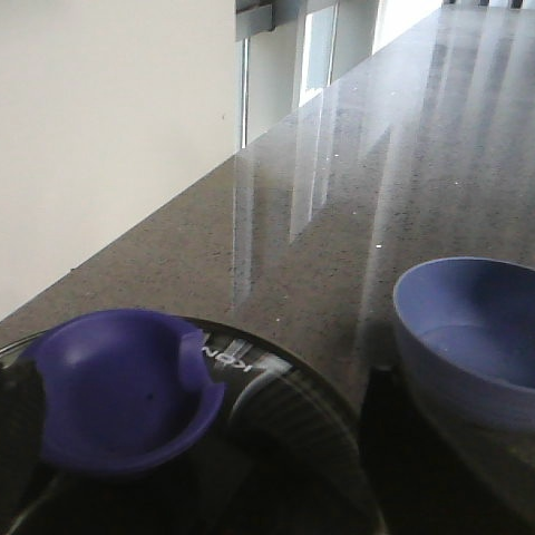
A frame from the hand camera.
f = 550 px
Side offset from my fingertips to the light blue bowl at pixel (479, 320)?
8.8 inches to the right
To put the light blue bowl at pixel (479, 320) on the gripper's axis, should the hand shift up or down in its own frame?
down
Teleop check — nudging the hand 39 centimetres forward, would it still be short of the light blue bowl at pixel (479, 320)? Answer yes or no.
no
